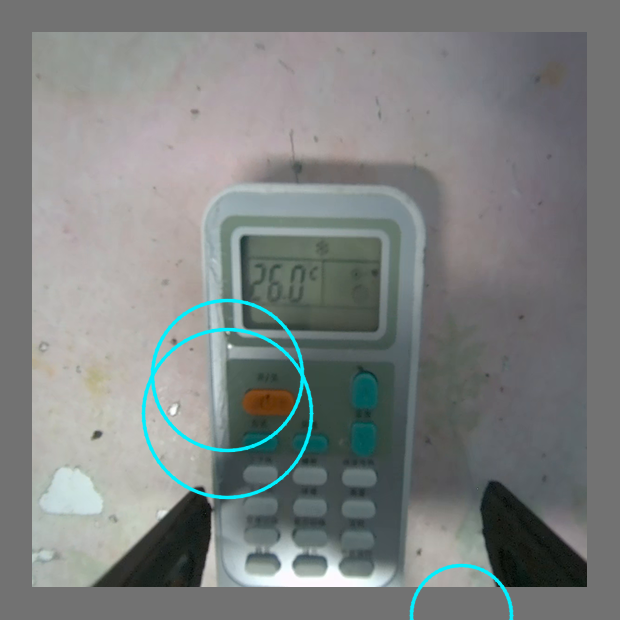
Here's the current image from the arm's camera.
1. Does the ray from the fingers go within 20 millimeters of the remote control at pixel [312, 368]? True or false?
false
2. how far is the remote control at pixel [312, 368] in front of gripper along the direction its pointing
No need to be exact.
8 millimeters
